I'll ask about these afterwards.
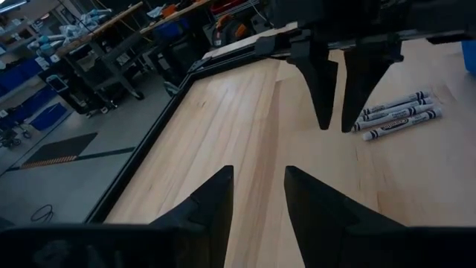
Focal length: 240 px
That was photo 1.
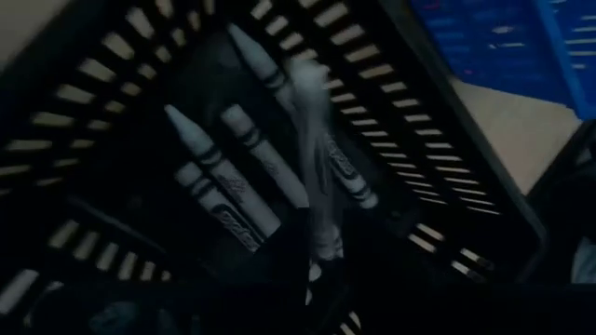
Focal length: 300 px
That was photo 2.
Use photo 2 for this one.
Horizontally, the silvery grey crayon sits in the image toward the left.
